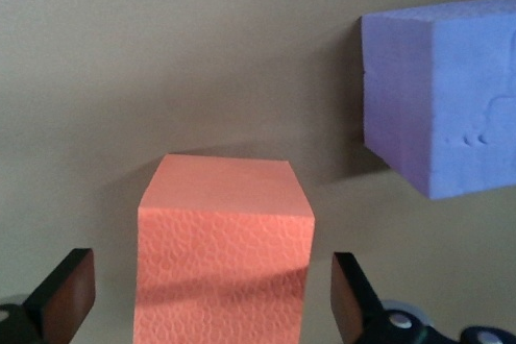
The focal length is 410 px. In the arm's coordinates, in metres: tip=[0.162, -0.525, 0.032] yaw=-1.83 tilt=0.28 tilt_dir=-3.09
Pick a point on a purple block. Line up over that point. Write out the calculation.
Purple block: pixel (468, 77)
Where the gripper would land: (213, 271)
Offset right in the image: about 0.083 m
Offset up in the image: about 0.082 m
Image right, in the arm's axes = (cos(yaw), sin(yaw)) = (cos(-1.83), sin(-1.83)) = (-0.256, -0.967)
Image up, in the arm's axes = (-sin(yaw), cos(yaw)) = (0.967, -0.256)
Move = offset right * image right + offset up * image up = 0.083 * (-0.256, -0.967) + 0.082 * (0.967, -0.256) = (0.058, -0.101) m
Goal = tip + move = (0.162, -0.525) + (0.058, -0.101) = (0.220, -0.626) m
Distance to move = sqrt(0.058^2 + (-0.101)^2) = 0.116 m
Lined up before the move (within 0.02 m)? 0.116 >= 0.02, so no
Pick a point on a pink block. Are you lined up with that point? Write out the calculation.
Pink block: pixel (227, 223)
Where the gripper would land: (213, 271)
Offset right in the image: about 0.006 m
Offset up in the image: about 0.041 m
Image right, in the arm's axes = (cos(yaw), sin(yaw)) = (cos(-1.83), sin(-1.83)) = (-0.256, -0.967)
Image up, in the arm's axes = (-sin(yaw), cos(yaw)) = (0.967, -0.256)
Move = offset right * image right + offset up * image up = 0.006 * (-0.256, -0.967) + 0.041 * (0.967, -0.256) = (0.038, -0.016) m
Goal = tip + move = (0.162, -0.525) + (0.038, -0.016) = (0.200, -0.541) m
Distance to move = sqrt(0.038^2 + (-0.016)^2) = 0.041 m
Lined up (within 0.02 m)? 0.041 >= 0.02, so no
